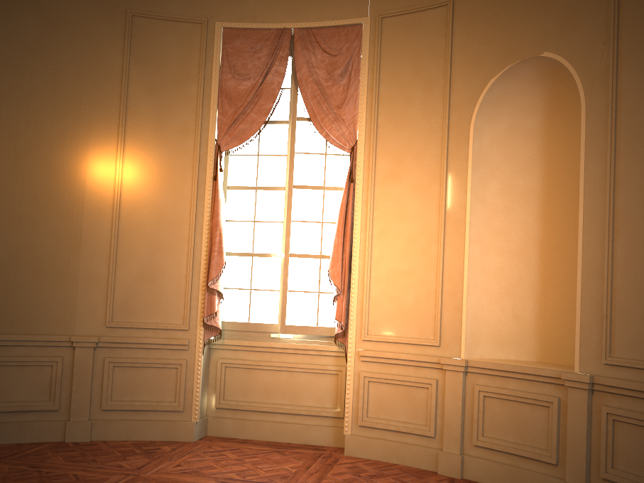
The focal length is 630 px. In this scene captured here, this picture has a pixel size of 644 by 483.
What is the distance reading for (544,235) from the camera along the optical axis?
4861 millimetres

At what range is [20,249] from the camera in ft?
17.6

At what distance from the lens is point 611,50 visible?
405 centimetres

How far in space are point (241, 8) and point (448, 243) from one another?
114 inches

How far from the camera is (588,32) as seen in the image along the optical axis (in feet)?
13.9

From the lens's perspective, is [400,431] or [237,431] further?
[237,431]

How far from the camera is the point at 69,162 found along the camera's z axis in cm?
557

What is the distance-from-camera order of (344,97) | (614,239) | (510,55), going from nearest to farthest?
1. (614,239)
2. (510,55)
3. (344,97)

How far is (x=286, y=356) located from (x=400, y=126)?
7.44ft

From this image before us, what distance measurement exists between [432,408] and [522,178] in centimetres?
196

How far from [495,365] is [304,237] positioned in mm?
2073

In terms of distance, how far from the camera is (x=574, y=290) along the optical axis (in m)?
4.57

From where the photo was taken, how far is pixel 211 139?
227 inches

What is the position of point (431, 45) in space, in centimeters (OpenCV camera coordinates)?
(91, -161, 524)

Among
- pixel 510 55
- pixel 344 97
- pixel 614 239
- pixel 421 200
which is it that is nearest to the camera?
pixel 614 239

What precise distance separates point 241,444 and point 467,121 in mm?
3316

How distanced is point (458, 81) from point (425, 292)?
171 centimetres

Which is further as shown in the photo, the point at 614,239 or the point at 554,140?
the point at 554,140

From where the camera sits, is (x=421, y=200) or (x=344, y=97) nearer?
(x=421, y=200)

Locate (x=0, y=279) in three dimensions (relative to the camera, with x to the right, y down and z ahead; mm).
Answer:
(-2629, 315, 5297)

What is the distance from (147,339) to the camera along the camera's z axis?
5.54 meters

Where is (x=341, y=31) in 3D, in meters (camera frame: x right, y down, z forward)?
(0.18, -1.86, 5.68)

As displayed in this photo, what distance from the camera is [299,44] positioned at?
5.75 metres
